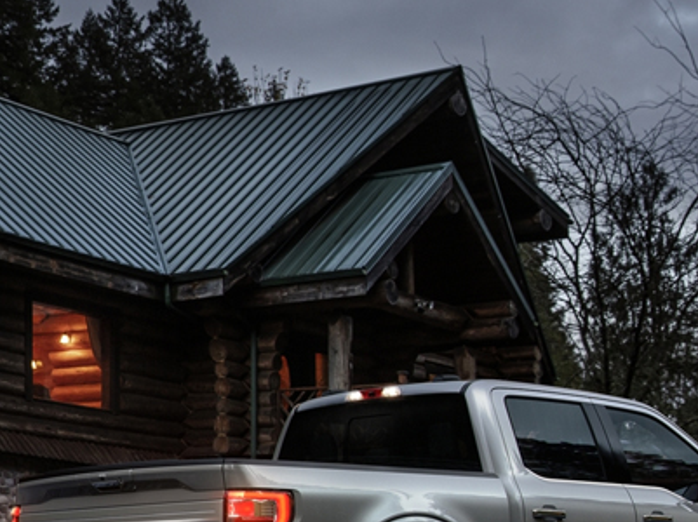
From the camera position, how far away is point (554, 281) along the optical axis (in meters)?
23.4

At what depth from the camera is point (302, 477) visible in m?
8.49

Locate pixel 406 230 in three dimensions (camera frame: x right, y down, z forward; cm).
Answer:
(78, -41, 2171)

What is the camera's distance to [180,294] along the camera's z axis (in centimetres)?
2137

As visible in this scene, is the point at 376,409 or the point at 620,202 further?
the point at 620,202

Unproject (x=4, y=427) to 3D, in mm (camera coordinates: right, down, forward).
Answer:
(-4483, 2157, 20229)

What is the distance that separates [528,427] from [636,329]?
12.8 m

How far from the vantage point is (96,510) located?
8.98 meters

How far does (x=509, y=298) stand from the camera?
24676mm

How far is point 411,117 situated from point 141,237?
4654 millimetres

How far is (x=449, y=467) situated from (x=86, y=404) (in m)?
13.2

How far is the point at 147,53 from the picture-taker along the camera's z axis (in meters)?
59.2

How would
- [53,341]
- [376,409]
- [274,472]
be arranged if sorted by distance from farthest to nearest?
[53,341], [376,409], [274,472]

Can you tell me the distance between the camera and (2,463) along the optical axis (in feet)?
66.9

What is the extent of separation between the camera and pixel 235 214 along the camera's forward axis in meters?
23.1

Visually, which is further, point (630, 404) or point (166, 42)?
point (166, 42)

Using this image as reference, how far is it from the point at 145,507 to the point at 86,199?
1486cm

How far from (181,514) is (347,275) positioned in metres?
12.3

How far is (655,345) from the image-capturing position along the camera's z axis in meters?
22.7

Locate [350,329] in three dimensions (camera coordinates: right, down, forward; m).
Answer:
(0.02, 0.94, 21.61)

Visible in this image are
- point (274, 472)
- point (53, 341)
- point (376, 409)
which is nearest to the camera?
point (274, 472)

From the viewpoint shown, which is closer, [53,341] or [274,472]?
[274,472]

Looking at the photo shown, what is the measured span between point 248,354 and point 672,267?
6.11m
